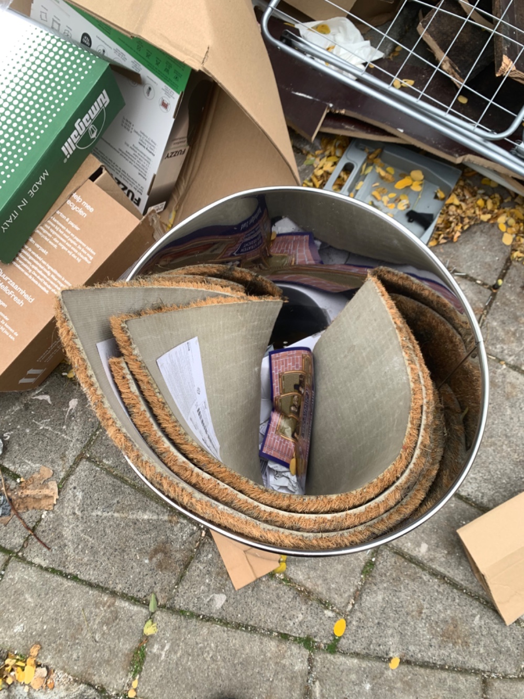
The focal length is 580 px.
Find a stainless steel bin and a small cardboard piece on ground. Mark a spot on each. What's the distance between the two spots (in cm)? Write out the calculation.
Stainless steel bin: pixel (356, 239), depth ≈ 70.7 cm
Small cardboard piece on ground: pixel (244, 560), depth ≈ 90.2 cm
Gap in the image plane ≈ 48.0 cm
Depth gap = 90.2 − 70.7 = 19.5 cm
Total distance = √(gap in the image plane² + depth gap²) = √(48.0² + 19.5²) = 51.8 cm
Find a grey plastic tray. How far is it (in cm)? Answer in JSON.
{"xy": [400, 168], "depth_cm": 97.6}
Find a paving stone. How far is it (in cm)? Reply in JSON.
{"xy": [114, 536], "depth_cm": 92.9}
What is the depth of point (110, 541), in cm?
92.9
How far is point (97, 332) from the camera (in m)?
0.542
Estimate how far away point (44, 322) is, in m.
0.784
